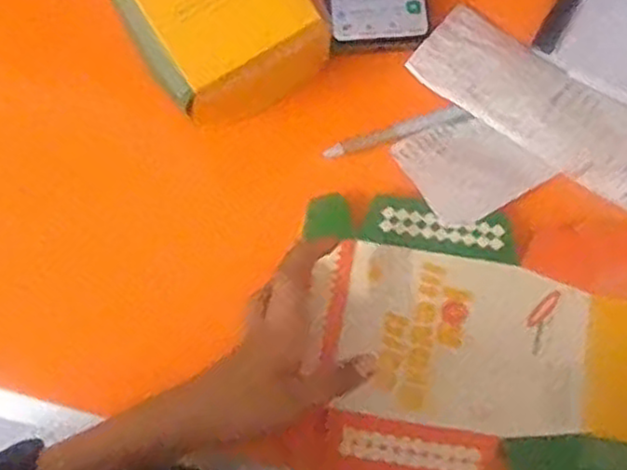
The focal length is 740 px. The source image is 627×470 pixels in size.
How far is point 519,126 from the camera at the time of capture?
1.619 ft

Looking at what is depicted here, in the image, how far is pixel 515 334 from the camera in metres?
0.458

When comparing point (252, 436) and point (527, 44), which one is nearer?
point (252, 436)

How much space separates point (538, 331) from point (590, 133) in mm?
140

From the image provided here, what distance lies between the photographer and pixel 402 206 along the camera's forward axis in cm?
48.7

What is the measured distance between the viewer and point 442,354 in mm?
458

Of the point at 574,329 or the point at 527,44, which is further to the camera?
the point at 527,44

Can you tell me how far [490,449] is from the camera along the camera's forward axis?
1.424 ft

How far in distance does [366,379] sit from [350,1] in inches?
10.69

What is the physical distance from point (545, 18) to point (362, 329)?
0.870 feet

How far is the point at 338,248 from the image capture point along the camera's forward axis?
47.1 centimetres

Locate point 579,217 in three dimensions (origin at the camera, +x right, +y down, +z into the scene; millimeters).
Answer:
(177, -12, 474)

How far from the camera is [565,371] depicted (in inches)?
17.54

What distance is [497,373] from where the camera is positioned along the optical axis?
45.2 cm

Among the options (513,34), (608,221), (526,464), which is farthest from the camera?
(513,34)

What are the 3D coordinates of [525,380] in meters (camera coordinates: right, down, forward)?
(0.131, 0.090, 0.448)

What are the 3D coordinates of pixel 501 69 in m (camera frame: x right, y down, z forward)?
(0.134, -0.118, 0.511)

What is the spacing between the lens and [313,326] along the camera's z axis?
0.458 m

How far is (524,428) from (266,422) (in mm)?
153

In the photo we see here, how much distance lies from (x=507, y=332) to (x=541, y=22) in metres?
0.230

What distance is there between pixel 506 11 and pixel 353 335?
0.264 meters

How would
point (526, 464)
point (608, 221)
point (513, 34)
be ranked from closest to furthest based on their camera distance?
point (526, 464), point (608, 221), point (513, 34)

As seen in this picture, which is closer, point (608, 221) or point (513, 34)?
point (608, 221)
